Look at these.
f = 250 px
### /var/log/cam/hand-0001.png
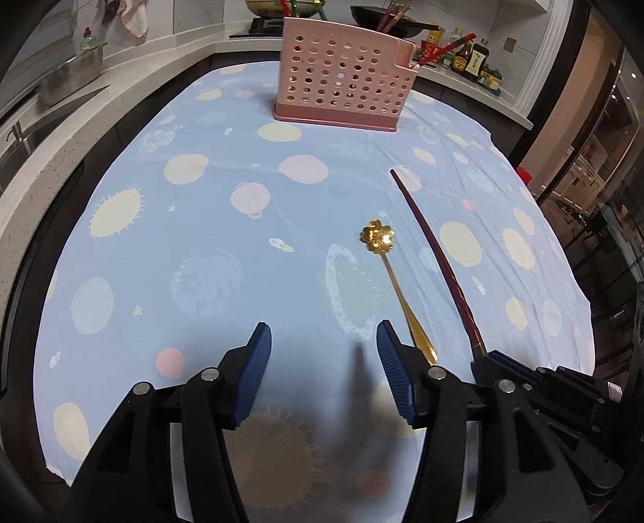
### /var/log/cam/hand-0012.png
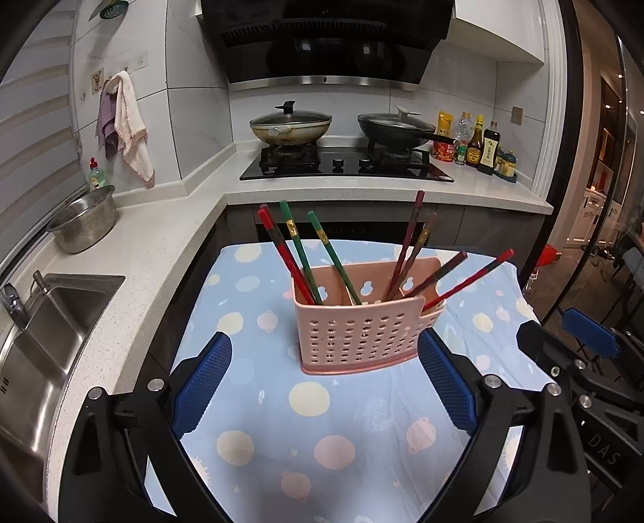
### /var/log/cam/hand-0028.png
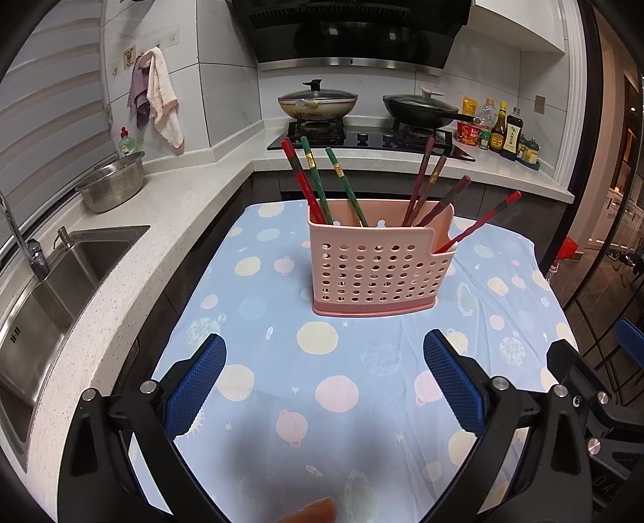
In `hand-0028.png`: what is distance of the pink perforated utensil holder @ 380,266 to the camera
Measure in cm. 28
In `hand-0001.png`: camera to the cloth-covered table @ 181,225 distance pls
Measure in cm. 17
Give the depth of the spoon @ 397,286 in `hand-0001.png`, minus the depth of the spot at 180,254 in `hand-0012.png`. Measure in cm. -26
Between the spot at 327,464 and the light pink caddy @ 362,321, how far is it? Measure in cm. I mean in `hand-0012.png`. 18
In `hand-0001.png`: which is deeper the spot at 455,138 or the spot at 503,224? spot at 455,138
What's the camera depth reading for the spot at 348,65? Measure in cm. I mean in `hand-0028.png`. 92
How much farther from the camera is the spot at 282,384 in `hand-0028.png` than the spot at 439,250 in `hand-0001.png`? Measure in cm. 6
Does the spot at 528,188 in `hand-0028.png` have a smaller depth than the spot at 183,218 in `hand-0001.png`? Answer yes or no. no
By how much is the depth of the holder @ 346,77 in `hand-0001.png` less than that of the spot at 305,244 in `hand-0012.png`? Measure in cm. 28
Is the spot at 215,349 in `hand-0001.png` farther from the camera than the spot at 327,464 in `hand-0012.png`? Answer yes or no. no
